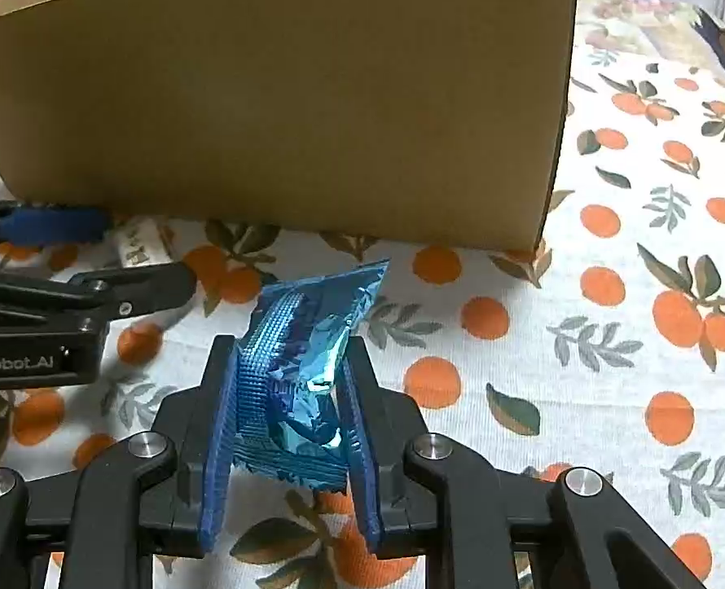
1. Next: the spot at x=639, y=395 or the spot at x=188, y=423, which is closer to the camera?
the spot at x=188, y=423
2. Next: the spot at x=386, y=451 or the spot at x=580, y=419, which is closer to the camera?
the spot at x=386, y=451
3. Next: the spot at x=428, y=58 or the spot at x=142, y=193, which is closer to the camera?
the spot at x=428, y=58
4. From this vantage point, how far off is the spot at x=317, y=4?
roughly 5.1 inches
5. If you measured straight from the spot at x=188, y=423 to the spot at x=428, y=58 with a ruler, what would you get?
roughly 4.7 inches
